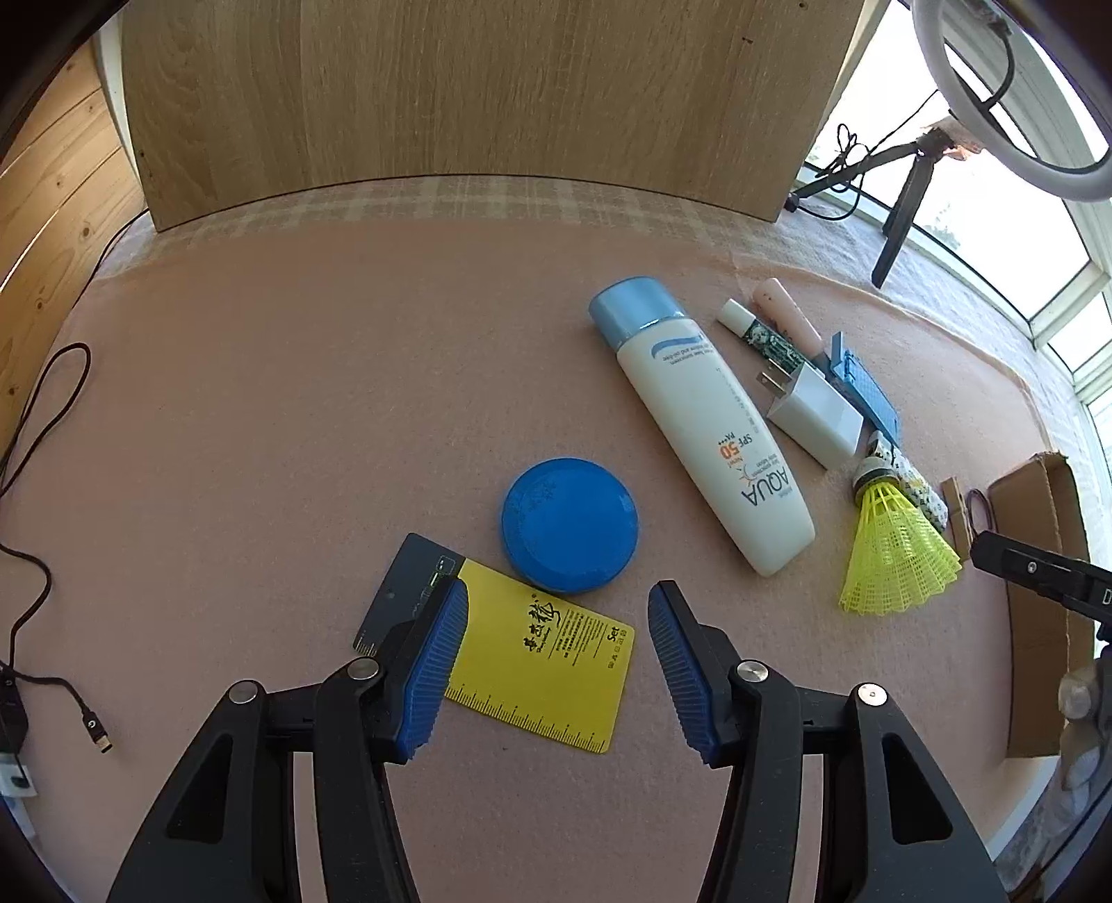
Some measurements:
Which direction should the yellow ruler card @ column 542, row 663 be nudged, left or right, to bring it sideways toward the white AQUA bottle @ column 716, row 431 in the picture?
Right
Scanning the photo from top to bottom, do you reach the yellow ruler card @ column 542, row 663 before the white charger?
No
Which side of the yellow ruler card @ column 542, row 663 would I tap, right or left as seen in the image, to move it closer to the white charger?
Left
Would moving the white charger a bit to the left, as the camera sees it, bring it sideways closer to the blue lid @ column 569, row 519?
Yes
